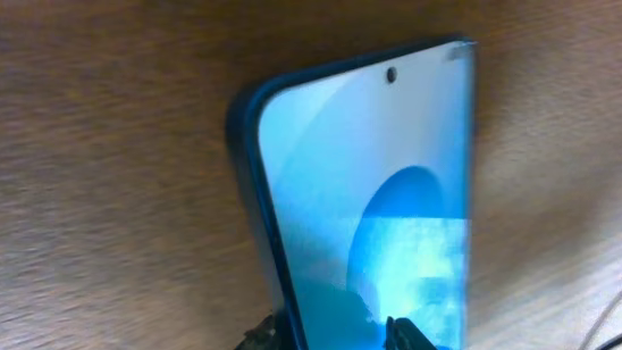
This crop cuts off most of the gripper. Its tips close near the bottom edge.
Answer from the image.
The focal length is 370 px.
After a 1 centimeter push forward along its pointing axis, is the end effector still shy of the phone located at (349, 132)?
yes
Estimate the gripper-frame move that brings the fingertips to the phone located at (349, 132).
right 0.2 cm, up 4.7 cm and forward 2.5 cm
